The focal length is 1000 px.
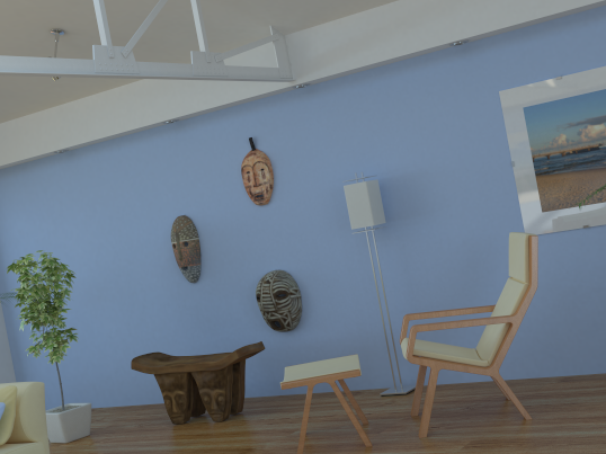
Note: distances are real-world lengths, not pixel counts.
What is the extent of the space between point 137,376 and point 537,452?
4.29 meters

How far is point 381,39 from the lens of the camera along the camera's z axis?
655 cm

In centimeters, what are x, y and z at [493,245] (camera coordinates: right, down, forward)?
(124, 12, 651)

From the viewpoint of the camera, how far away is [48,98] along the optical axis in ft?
26.2

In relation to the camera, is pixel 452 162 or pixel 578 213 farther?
pixel 452 162

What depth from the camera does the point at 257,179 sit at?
24.1 ft

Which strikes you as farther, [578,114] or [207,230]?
[207,230]

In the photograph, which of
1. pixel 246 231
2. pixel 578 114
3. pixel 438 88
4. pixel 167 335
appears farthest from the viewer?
pixel 167 335

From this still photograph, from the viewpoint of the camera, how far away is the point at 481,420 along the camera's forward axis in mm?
5581

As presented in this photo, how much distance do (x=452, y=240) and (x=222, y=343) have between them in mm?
2114

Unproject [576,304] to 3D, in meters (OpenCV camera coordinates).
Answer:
(1.70, 0.49, 6.27)

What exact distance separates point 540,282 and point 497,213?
0.51m

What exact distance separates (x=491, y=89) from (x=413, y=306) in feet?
5.11

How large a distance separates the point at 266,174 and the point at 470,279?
1709mm

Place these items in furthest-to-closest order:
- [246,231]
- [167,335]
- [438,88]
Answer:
[167,335] > [246,231] > [438,88]

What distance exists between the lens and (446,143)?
6.61 meters

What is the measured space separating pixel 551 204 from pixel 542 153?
321 mm

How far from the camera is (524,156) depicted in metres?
6.33

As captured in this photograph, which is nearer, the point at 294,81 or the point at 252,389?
the point at 294,81

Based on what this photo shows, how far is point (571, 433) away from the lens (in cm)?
499

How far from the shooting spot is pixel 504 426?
536 centimetres

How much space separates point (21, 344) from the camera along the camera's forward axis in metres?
8.94

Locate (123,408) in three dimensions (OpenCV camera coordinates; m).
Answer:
(-1.49, 1.51, 8.25)
